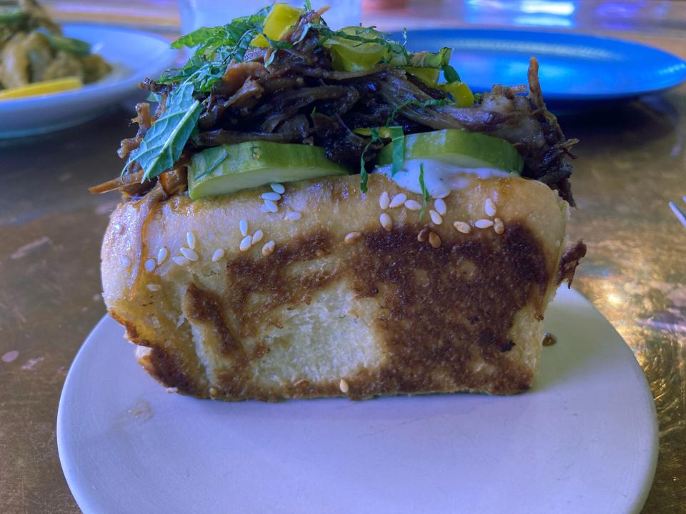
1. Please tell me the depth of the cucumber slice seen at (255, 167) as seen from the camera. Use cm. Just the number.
18.0
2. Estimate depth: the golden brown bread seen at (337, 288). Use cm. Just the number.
19.9
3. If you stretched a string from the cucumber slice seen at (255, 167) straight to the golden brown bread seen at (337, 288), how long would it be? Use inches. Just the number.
1.4
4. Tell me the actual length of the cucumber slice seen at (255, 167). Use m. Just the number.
0.034
